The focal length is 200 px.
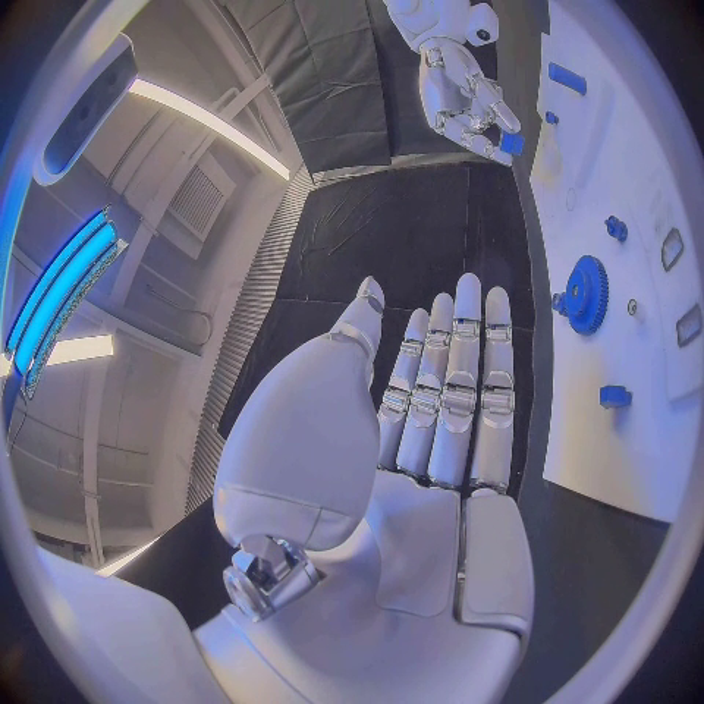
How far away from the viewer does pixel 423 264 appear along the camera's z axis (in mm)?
799

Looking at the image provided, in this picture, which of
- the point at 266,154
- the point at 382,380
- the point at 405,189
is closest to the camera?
the point at 382,380

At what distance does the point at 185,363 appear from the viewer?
4.804 feet

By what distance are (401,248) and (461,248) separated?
27.4cm

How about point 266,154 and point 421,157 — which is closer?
point 421,157

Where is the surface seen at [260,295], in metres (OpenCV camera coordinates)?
(-0.645, -0.322, 1.230)

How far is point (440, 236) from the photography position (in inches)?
31.38

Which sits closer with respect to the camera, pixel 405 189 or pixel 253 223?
pixel 405 189

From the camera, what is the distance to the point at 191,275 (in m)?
1.633

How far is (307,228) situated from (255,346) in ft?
2.211

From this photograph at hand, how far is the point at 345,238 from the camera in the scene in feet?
3.276

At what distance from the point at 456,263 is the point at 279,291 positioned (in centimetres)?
95.5

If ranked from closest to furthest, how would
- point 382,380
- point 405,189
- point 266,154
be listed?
point 382,380 → point 405,189 → point 266,154

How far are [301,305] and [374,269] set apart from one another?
409mm

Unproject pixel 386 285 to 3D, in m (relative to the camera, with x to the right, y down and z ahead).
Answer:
(0.135, -0.244, 0.842)

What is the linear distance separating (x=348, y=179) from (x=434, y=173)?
1.852ft

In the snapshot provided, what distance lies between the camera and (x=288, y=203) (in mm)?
1407

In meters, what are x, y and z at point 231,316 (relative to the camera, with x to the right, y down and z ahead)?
(-0.946, -0.236, 1.322)

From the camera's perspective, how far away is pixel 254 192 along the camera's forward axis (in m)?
1.729

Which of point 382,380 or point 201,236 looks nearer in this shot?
point 382,380

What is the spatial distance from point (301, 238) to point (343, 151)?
55.2cm

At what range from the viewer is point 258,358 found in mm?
1037

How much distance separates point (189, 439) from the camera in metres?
1.210
